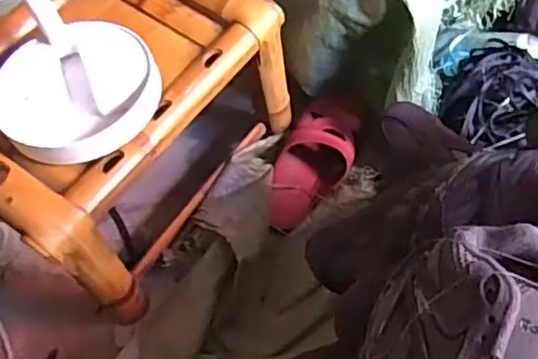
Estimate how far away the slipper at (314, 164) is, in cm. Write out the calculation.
Edges: (344, 100), (278, 231)
Actual size across the view ~ 20.3 cm
Apparent size = sqrt((344 - 278)**2 + (231 - 100)**2) = 147 px
Focal length ~ 630 px
Distance from the camera = focal length * actual size / apparent size = 630 * 20.3 / 147 = 87.0 cm
